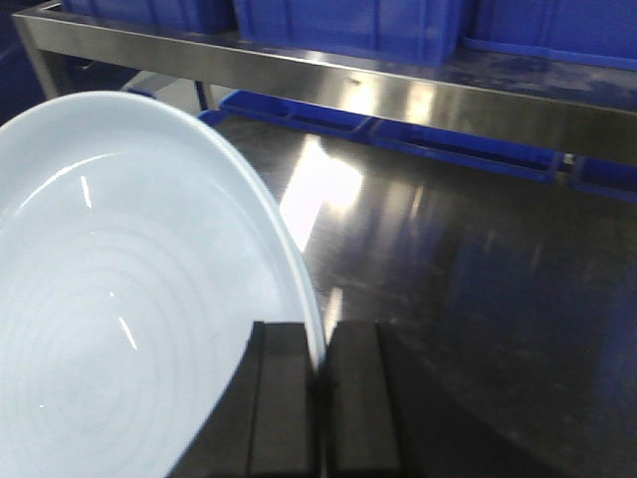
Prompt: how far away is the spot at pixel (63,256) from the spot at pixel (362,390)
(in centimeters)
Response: 12.7 centimeters

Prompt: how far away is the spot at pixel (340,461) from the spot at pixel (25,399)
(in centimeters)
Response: 14.1 centimeters

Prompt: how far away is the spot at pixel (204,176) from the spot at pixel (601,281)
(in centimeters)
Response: 43.5 centimeters

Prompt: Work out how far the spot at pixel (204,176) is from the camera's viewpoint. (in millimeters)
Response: 146 millimeters

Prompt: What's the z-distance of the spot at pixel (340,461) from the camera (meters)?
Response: 0.075 meters

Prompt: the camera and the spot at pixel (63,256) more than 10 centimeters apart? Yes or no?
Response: Yes

